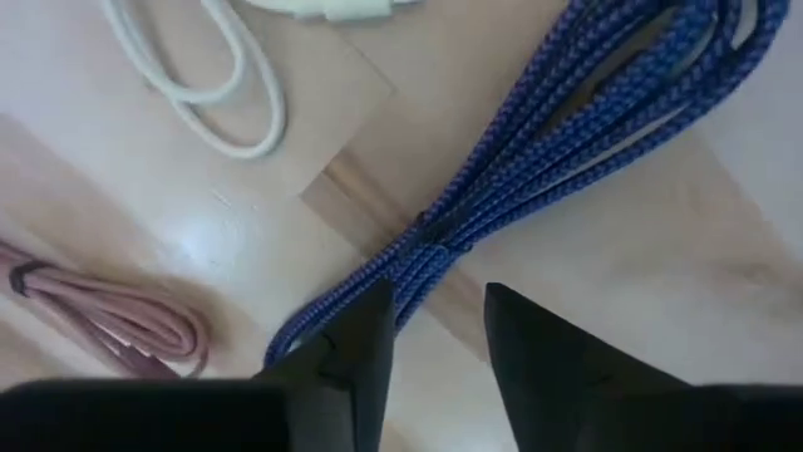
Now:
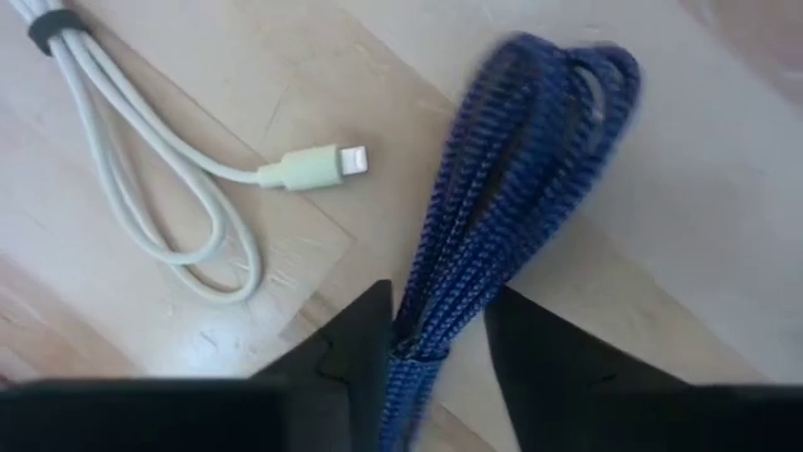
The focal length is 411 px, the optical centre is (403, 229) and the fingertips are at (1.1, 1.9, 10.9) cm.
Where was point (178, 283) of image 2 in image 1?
[185, 126]
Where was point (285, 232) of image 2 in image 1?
[315, 78]
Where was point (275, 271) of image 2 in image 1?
[300, 124]
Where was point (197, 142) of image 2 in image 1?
out of view
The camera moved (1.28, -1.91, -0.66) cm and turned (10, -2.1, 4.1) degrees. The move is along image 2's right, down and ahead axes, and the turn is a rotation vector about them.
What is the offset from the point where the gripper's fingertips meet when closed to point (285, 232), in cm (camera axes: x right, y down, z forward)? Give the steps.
In image 1: (315, 78)
Lens distortion: small
Corrected for the turn = (315, 78) rotated by (-10, 2.1, -4.1) degrees = (327, 162)
Parallax in y = 162 - 232 = -70 px
Pixels from centre = 162 - 229 = -67 px
Depth = (focal length * move down - pixels from centre * move ahead) / parallax = (411 * (-1.91) - (-67) * (-0.66)) / (-70) = (-785.01 - 44.22) / (-70) = -829.23 / (-70) = 11.8 cm
Right of the camera = (x - centre x) * depth / focal length = (285 - 403) * 11.8 / 411 = -3.4 cm
Down from the camera = (y - centre y) * depth / focal length = (232 - 229) * 11.8 / 411 = 0.1 cm
From the fingertips = (right, down, depth) - fingertips = (-3.4, 0.1, 11.8) - (1.1, 1.9, 10.9) = (-4.5, -1.8, 0.9) cm
If I closed now, would that point be between the fingertips? maybe
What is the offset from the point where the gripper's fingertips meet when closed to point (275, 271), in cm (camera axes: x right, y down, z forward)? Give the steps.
In image 1: (300, 124)
Lens distortion: small
Corrected for the turn = (300, 124) rotated by (-10, 2.1, -4.1) degrees = (314, 205)
Parallax in y = 205 - 271 = -66 px
Pixels from centre = 205 - 229 = -24 px
Depth = (focal length * move down - pixels from centre * move ahead) / parallax = (411 * (-1.91) - (-24) * (-0.66)) / (-66) = (-785.01 - 15.84) / (-66) = -800.85 / (-66) = 12.1 cm
Right of the camera = (x - centre x) * depth / focal length = (275 - 403) * 12.1 / 411 = -3.8 cm
Down from the camera = (y - centre y) * depth / focal length = (271 - 229) * 12.1 / 411 = 1.2 cm
From the fingertips = (right, down, depth) - fingertips = (-3.8, 1.2, 12.1) - (1.1, 1.9, 10.9) = (-4.9, -0.7, 1.2) cm
If I closed now, would that point be between the fingertips? maybe
